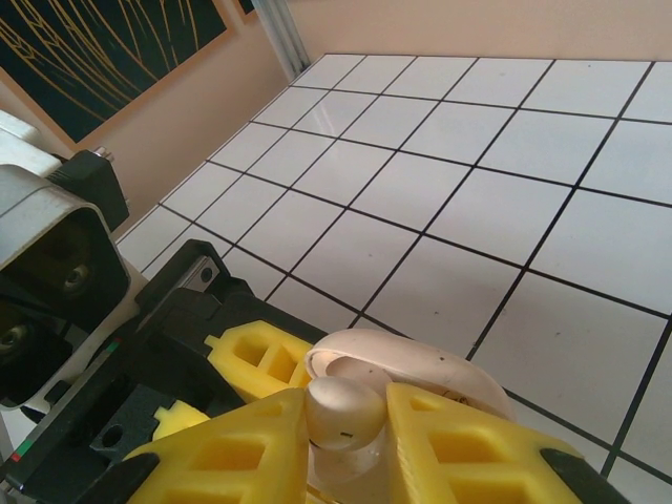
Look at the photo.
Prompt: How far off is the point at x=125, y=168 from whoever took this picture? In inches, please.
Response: About 25.2 in

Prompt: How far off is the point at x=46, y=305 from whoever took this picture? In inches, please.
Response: About 3.6 in

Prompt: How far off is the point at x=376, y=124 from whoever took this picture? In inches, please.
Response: About 21.4 in

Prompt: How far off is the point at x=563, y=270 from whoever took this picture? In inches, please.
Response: About 12.7 in

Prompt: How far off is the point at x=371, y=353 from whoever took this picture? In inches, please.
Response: About 4.0 in

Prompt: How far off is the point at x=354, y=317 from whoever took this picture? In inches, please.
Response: About 14.4 in

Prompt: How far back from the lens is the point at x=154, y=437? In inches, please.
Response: About 4.4 in

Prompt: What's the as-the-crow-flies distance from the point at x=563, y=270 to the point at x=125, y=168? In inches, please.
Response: About 24.2 in

